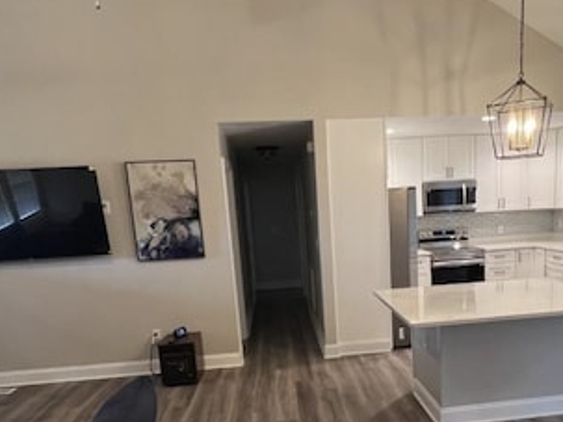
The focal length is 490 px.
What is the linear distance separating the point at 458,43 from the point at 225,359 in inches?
152

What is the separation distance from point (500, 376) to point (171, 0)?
13.9 feet

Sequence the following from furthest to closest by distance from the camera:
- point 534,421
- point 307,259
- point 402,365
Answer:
1. point 307,259
2. point 402,365
3. point 534,421

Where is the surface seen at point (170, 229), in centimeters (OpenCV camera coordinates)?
(-101, 22, 489)

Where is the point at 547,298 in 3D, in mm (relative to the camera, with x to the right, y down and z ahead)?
(1854, 602, 3157)

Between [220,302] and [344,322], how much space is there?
1.29m

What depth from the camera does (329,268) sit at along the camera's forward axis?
503 centimetres

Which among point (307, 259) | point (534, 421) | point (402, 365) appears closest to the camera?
point (534, 421)

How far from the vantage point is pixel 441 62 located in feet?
16.4

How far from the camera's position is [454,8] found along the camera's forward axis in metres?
4.97

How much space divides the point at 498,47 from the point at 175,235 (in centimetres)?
364

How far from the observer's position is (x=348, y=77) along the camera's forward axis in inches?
196

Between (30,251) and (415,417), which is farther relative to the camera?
(30,251)

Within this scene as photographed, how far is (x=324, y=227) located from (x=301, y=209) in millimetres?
2660

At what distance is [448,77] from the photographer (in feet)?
16.4

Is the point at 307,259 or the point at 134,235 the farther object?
the point at 307,259

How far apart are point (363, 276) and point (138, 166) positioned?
2383 mm

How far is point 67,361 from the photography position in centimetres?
495

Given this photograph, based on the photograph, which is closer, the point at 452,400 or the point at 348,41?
the point at 452,400

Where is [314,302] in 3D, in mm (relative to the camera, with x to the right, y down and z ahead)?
(455, 1179, 6137)

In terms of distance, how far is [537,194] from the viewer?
6197mm

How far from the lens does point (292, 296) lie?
8.70 meters

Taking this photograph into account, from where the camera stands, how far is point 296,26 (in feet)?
16.3
